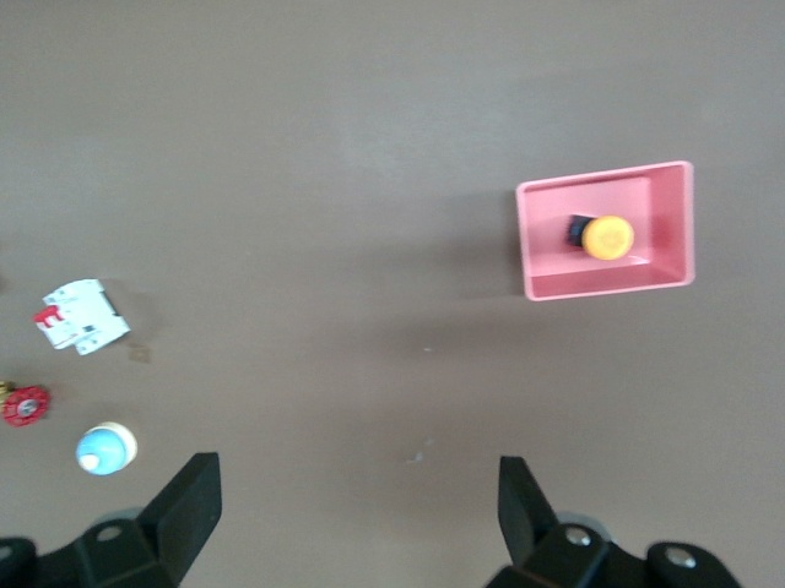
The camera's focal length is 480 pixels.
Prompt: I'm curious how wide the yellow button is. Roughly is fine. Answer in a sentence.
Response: My estimate is 42 mm.

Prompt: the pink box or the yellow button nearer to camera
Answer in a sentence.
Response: The yellow button is in front.

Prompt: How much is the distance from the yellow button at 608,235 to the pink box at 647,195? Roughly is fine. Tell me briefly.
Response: About 107 mm apart.

